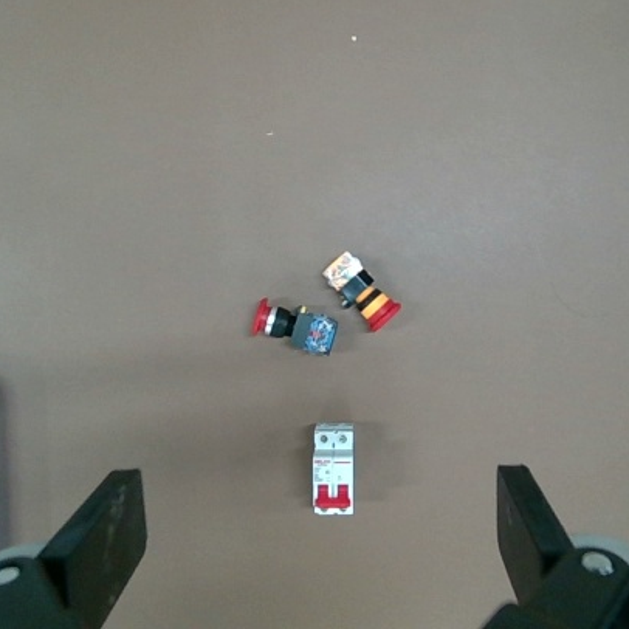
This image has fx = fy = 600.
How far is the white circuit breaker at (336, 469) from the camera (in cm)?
52.9
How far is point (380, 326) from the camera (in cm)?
56.4
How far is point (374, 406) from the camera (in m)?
0.592
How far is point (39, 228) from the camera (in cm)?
59.3
